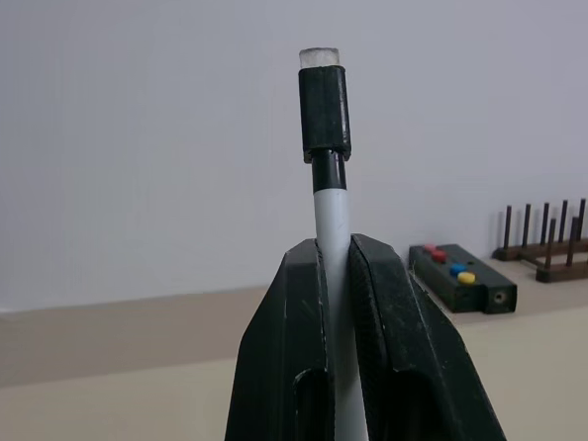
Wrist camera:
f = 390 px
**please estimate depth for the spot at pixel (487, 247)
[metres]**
It's 0.671 m away.

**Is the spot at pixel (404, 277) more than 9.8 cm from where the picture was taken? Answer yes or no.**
no

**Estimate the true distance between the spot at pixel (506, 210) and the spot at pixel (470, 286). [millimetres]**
235 mm or so.

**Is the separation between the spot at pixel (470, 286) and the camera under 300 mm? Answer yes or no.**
no

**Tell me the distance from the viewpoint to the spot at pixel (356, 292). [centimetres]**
The depth is 8.2 cm.

